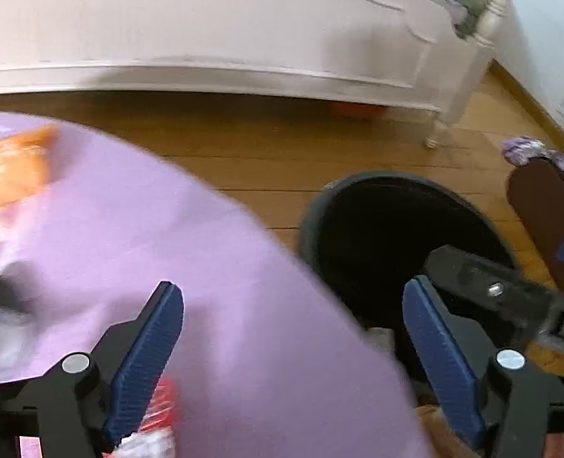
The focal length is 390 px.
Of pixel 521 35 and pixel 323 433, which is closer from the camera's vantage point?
pixel 323 433

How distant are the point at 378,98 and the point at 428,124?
0.404 meters

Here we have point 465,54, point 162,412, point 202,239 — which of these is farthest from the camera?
point 465,54

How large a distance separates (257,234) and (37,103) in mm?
1220

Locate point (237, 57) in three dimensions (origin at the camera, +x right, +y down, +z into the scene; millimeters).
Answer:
(-119, -448, 942)

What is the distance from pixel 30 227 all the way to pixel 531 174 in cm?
133.8

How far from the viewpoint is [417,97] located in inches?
45.36

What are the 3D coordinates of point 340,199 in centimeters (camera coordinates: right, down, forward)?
(6.3, -3.1, 41.5)

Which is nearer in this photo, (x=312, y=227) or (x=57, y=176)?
(x=57, y=176)

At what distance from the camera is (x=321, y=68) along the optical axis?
1015mm

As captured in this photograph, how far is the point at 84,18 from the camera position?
754 millimetres

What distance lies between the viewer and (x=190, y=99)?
1.197 meters

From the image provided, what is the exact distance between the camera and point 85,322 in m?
0.163

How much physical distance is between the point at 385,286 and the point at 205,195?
435 mm

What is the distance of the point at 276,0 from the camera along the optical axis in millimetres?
827

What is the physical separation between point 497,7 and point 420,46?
28.9cm

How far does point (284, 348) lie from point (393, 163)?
1.126 metres

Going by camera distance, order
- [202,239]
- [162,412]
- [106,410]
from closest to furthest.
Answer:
[106,410] → [162,412] → [202,239]

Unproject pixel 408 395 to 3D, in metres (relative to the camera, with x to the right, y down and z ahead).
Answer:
(0.060, 0.082, 0.169)

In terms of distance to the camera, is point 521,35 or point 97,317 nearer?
point 97,317

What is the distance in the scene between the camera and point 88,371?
71 millimetres

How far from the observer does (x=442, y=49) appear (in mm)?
1010

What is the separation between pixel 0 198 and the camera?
17.5cm
